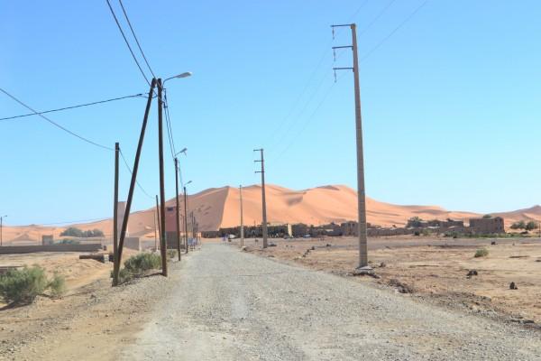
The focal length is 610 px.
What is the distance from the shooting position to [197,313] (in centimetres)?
1481

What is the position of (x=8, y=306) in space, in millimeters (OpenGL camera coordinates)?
(-10378, -4984, -24234)

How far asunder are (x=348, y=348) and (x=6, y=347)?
625 cm

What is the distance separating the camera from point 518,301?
656 inches

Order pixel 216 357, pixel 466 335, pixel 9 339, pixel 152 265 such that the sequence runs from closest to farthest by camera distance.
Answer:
pixel 216 357, pixel 466 335, pixel 9 339, pixel 152 265

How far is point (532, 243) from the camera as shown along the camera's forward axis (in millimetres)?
69250

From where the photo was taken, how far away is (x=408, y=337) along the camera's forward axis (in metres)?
10.7

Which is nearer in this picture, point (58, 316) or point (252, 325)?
point (252, 325)

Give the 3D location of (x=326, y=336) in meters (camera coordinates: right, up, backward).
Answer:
(1.02, -2.81, -11.05)

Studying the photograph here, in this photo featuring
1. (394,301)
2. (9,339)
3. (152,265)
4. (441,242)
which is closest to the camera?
(9,339)

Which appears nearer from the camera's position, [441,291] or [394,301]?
[394,301]

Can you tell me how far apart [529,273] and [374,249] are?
34623 mm

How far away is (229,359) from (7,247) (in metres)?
76.1

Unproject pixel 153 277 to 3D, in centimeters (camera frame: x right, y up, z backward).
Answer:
(-545, -452, -2855)

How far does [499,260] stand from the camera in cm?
3962

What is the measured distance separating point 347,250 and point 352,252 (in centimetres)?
524

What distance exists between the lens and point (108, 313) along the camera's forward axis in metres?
16.0

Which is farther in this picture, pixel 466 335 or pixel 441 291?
pixel 441 291

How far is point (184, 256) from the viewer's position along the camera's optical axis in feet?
197

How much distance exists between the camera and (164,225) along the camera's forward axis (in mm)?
30375

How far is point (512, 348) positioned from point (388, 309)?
542cm

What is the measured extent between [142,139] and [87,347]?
53.6 feet

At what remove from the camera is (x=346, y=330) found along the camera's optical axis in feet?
38.2
